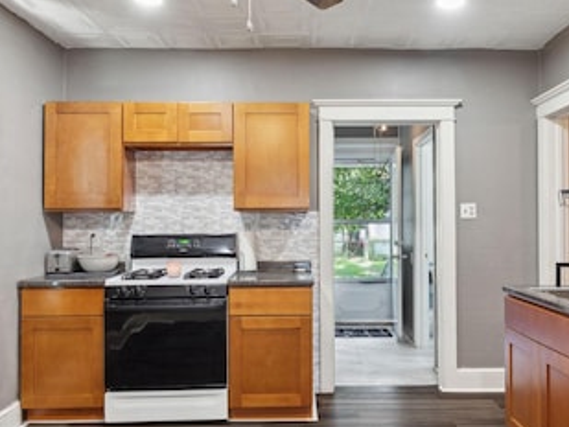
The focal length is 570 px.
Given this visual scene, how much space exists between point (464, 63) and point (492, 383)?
2335 millimetres

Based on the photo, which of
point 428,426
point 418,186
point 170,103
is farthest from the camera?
point 418,186

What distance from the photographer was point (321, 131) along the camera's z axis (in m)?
4.11

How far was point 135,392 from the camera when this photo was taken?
137 inches

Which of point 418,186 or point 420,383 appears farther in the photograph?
point 418,186

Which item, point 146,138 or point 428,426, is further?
point 146,138

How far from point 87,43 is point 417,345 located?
3.91 metres

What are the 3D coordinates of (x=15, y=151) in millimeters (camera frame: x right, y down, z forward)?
(-1582, -358, 3585)

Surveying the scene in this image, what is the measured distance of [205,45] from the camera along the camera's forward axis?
4.03 m

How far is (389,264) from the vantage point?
689 cm

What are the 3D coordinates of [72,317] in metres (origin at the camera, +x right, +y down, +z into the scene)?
(-1.26, 0.64, 3.55)

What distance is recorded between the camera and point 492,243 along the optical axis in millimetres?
4023

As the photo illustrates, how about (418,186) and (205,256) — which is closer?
(205,256)

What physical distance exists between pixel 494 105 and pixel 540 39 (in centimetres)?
53

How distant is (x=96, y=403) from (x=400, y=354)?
2847mm

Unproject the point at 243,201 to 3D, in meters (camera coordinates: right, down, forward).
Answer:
(-0.26, -0.07, 3.85)

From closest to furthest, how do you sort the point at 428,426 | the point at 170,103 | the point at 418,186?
the point at 428,426 < the point at 170,103 < the point at 418,186

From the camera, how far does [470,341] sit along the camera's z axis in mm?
3991

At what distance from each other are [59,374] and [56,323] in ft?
1.03

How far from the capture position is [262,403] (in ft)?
11.4

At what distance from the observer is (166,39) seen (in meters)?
3.95

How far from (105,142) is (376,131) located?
343 centimetres

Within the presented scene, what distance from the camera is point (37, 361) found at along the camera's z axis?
3562 mm
